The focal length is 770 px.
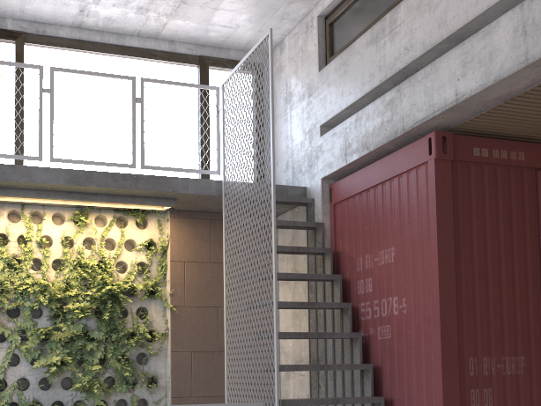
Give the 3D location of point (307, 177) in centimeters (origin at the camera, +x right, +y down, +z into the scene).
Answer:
(40, -26, 844)

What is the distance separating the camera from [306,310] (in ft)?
27.0

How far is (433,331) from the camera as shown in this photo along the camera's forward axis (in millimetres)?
6224

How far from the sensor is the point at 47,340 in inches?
324

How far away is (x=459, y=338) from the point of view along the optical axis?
6175 mm

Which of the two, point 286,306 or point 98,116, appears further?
point 98,116

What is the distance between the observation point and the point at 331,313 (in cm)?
764

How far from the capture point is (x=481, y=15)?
5860 mm

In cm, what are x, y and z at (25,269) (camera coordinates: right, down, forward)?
(-259, 69, 809)

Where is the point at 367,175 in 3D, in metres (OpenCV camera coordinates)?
(0.91, -0.25, 7.40)

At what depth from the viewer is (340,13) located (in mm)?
8177

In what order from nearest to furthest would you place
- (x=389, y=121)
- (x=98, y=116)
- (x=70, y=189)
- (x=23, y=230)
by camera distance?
(x=389, y=121), (x=70, y=189), (x=23, y=230), (x=98, y=116)

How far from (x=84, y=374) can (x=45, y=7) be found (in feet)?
12.8

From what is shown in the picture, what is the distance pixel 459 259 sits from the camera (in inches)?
249

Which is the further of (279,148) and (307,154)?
(279,148)

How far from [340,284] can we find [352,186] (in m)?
0.97

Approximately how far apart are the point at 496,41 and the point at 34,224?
5.05 metres

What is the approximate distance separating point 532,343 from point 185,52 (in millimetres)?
5208

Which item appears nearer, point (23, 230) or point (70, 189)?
point (70, 189)

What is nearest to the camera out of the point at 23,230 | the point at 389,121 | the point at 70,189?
the point at 389,121

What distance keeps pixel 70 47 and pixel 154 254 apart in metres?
2.47

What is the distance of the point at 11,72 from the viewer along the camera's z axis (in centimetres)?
854

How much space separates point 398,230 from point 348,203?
3.34 ft
